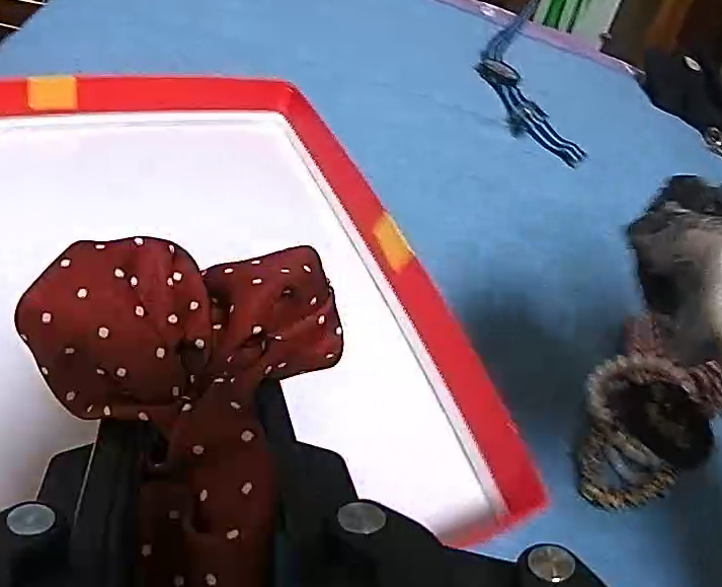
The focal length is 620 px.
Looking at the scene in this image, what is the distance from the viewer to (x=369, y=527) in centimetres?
8.3

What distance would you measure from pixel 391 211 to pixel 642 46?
826 millimetres

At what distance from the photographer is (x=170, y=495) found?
0.294 feet

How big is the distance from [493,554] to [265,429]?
0.531ft

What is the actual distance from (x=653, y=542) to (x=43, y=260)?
0.297 m

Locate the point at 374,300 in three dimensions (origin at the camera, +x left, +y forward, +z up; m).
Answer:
(-0.006, 0.283, -0.003)

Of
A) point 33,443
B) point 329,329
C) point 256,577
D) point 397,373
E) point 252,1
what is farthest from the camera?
point 252,1

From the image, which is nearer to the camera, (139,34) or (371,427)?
(371,427)

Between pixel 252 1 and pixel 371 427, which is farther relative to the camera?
pixel 252 1

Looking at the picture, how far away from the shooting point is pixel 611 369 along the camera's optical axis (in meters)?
0.307

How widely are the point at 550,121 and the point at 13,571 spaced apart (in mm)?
537

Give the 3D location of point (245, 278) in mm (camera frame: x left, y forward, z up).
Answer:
(22, 118, 3)

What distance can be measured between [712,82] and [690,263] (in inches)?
27.10

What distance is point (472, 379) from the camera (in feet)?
0.813

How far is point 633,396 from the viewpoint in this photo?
282 millimetres

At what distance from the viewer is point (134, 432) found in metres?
0.094

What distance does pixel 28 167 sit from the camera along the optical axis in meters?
0.256

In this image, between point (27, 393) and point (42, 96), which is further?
point (42, 96)

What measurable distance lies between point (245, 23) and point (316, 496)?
453 mm

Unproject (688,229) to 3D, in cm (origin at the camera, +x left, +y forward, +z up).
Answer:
(-10.3, 17.4, 1.7)

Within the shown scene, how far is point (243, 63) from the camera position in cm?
41.4

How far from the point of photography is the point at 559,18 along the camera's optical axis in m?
1.017

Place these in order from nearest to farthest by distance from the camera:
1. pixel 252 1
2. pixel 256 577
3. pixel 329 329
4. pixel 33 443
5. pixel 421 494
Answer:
pixel 256 577 < pixel 329 329 < pixel 33 443 < pixel 421 494 < pixel 252 1
